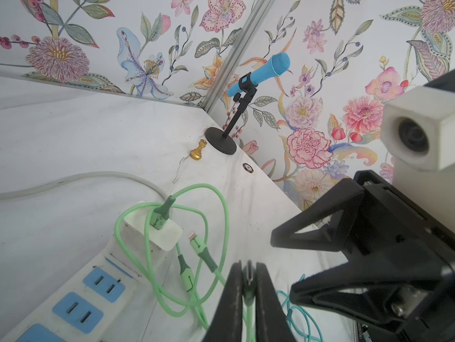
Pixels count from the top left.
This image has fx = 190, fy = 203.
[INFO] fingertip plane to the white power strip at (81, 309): 2.8 cm
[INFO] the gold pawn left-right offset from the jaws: left: 12.9 cm
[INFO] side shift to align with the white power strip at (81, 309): left: 13.8 cm
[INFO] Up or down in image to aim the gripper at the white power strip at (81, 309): down
